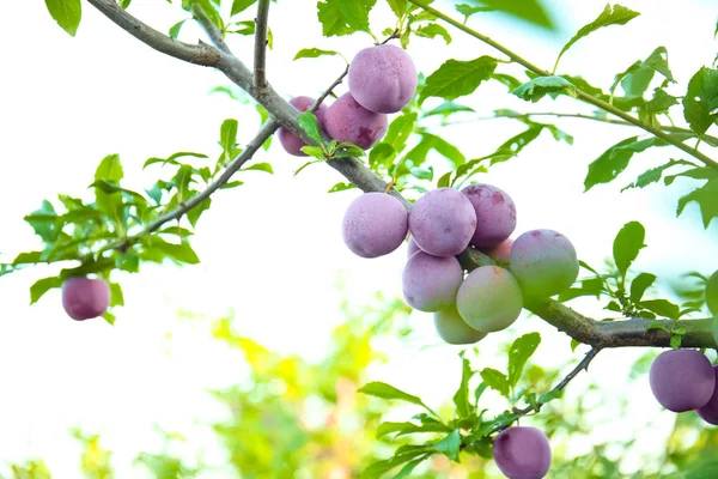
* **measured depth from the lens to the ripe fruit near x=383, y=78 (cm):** 69.5
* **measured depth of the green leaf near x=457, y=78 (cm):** 70.8
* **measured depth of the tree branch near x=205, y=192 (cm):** 81.6
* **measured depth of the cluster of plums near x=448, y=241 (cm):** 64.1
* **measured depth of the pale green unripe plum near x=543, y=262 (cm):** 65.1
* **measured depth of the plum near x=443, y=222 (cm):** 63.7
